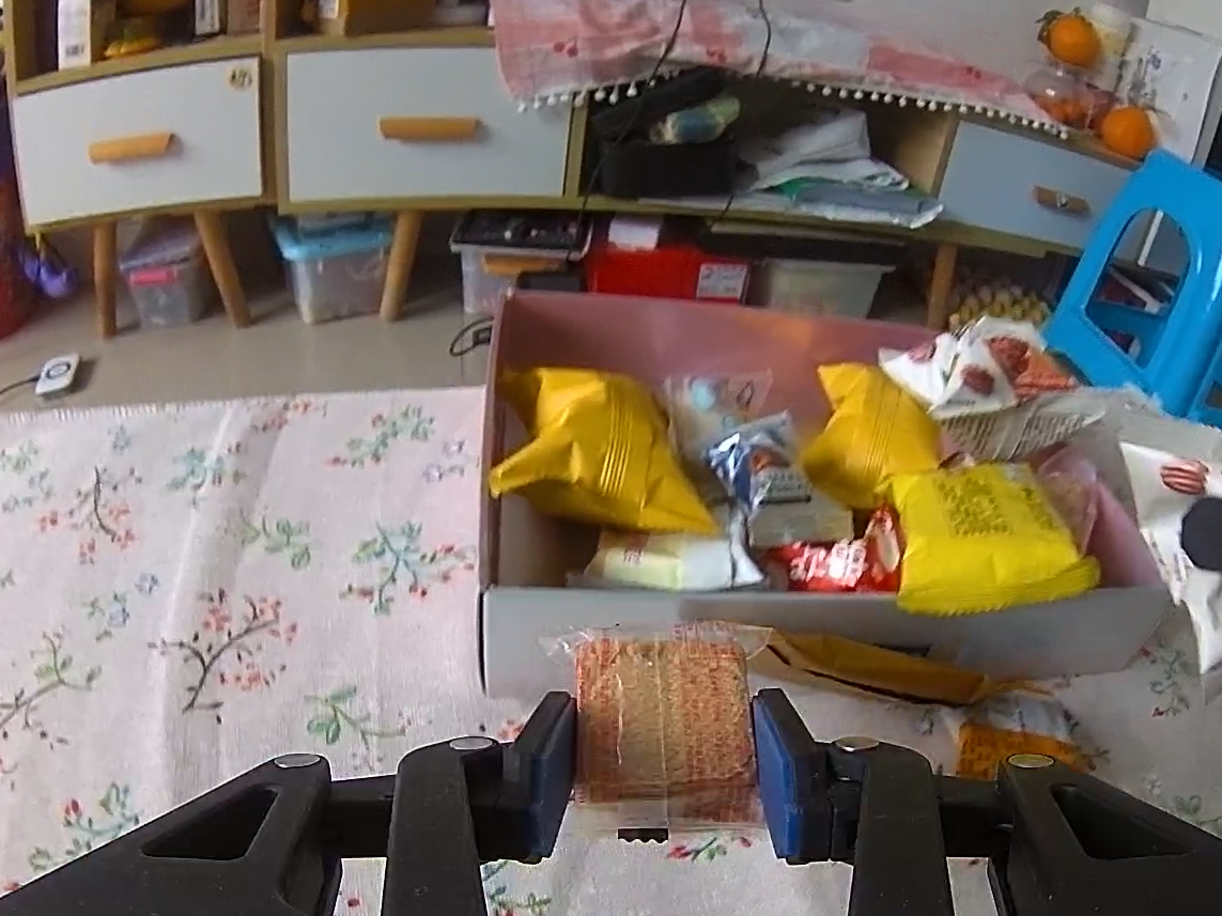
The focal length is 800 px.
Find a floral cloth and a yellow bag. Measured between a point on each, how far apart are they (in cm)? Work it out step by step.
Floral cloth: pixel (72, 620), depth ≈ 22.9 cm
Yellow bag: pixel (880, 432), depth ≈ 31.0 cm
Gap across the image ≈ 30.9 cm
Depth gap = 31.0 − 22.9 = 8.1 cm
Total distance = √(gap across the image² + depth gap²) = √(30.9² + 8.1²) = 31.9 cm
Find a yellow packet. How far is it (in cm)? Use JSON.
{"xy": [601, 461], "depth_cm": 25.4}
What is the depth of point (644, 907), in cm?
19.6
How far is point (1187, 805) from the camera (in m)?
0.234
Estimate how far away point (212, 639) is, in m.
0.238
